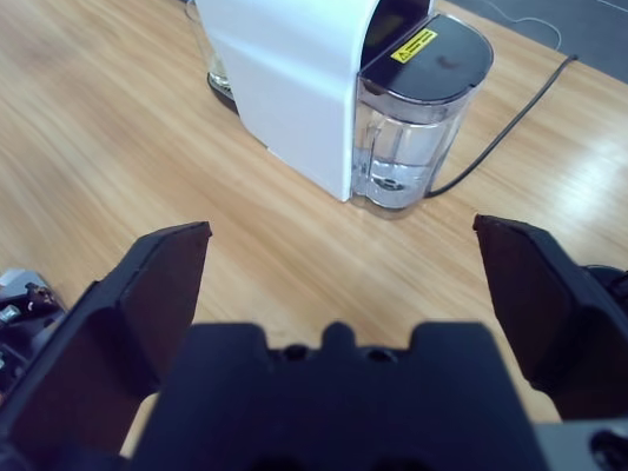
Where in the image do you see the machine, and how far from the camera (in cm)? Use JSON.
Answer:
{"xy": [292, 59], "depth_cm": 28.6}

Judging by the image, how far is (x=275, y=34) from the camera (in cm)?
28.3

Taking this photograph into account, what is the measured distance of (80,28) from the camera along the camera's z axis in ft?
1.901

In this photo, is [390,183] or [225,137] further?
[225,137]

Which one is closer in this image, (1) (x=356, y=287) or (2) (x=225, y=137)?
(1) (x=356, y=287)

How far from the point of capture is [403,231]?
0.377 metres

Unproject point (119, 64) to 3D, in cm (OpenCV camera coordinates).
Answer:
(-28.3, -25.0, 53.2)

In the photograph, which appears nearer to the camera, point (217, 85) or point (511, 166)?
point (511, 166)

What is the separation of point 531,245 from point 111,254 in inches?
15.72

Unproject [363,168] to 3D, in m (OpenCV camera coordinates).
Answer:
(0.048, -0.065, 0.338)

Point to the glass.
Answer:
(203, 46)

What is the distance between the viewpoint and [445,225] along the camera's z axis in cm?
37.8

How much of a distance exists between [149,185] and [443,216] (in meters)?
0.341

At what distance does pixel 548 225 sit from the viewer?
14.58 inches

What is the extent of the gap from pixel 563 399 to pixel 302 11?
27.2cm

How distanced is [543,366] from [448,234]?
1.014 ft

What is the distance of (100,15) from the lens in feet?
1.950

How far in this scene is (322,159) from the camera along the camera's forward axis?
0.358 m

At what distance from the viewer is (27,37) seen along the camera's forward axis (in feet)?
1.893
